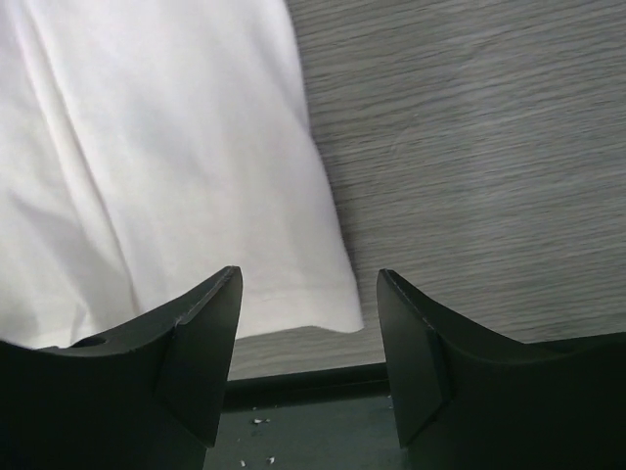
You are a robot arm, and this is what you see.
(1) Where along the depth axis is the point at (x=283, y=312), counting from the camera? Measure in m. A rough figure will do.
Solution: ~0.21 m.
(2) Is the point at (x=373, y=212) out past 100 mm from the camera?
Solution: Yes.
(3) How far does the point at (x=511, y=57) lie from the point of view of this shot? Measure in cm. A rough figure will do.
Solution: ~17 cm.
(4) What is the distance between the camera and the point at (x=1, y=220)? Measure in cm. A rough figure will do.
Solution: ~21 cm.
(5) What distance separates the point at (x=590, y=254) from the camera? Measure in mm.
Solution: ~185 mm.
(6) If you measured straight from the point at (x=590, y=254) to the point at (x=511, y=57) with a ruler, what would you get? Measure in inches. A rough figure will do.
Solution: ~4 in.
